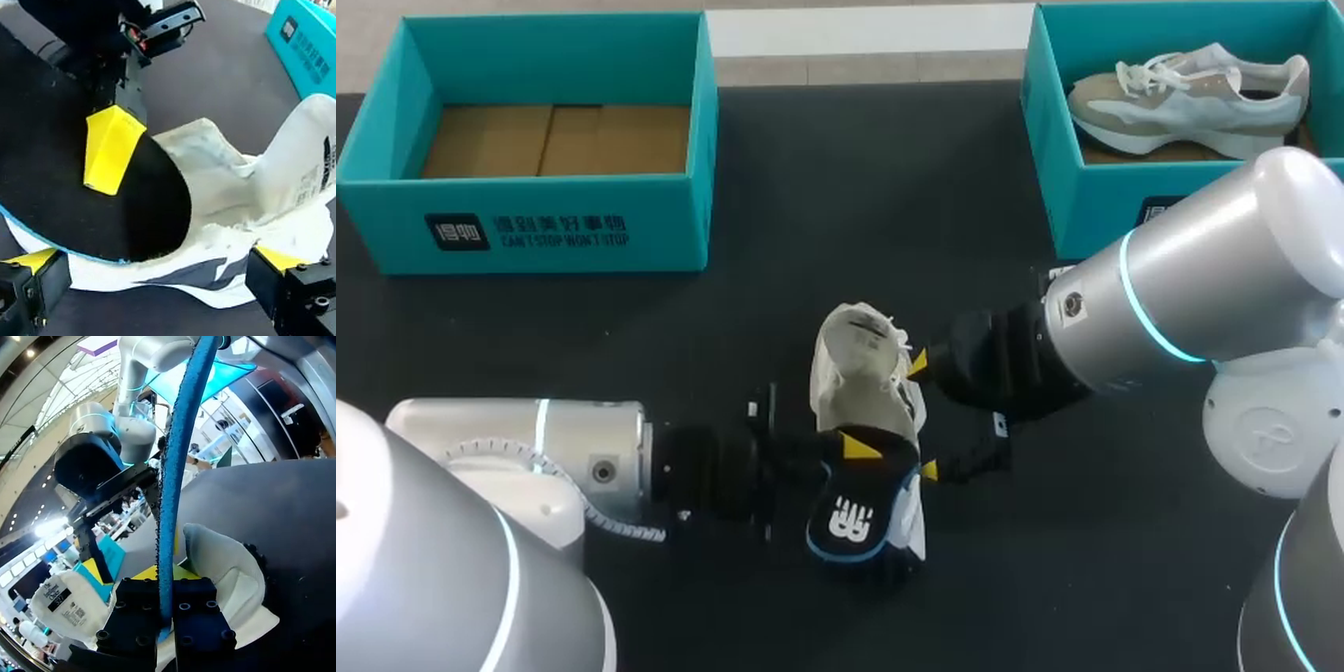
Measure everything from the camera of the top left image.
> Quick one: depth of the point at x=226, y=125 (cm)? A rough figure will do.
32 centimeters
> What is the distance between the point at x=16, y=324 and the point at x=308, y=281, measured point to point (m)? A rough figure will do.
0.09 meters
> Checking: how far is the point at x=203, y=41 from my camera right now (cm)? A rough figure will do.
44 centimeters
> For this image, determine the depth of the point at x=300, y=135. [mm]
132 millimeters
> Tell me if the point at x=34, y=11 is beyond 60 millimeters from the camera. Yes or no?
Yes
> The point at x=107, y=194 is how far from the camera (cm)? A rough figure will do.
12 centimeters
